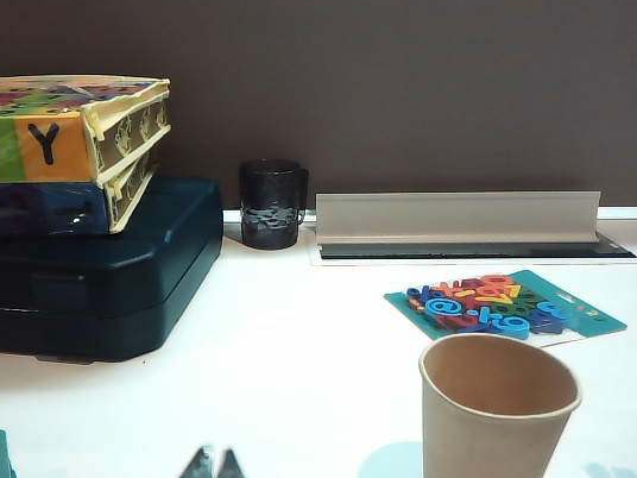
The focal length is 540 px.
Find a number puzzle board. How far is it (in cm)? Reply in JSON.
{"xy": [519, 306], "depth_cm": 50.5}
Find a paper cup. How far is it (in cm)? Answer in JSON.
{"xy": [500, 398], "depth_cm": 30.8}
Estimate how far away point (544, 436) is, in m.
0.248
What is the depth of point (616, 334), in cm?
47.9
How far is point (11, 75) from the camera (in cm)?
66.8
